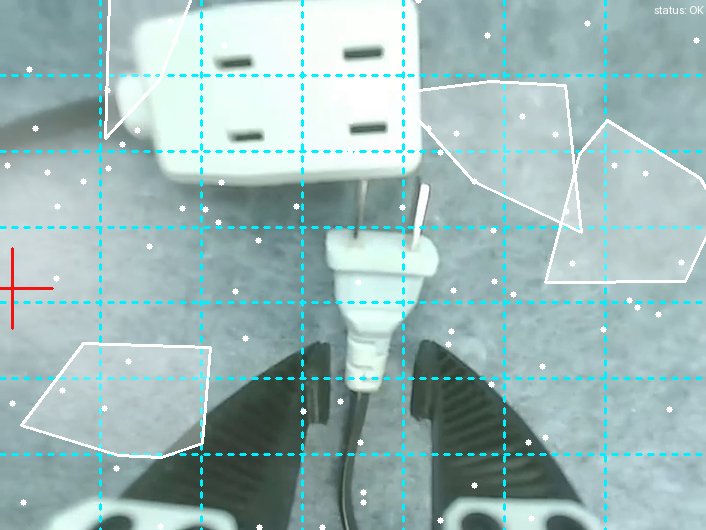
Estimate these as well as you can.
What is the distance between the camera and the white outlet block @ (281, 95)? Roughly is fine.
9 cm
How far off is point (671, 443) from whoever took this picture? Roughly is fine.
13 cm
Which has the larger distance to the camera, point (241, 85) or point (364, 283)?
point (364, 283)
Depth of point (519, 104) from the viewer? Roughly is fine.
10 cm
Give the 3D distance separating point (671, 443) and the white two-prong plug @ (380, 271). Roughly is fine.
10 cm
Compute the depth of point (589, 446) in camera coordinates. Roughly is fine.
14 cm
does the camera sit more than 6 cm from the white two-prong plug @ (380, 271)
yes
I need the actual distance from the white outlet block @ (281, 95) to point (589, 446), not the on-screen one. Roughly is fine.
12 cm
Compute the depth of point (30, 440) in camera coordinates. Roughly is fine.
14 cm
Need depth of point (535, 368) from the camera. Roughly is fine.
13 cm
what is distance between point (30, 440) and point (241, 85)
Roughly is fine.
12 cm
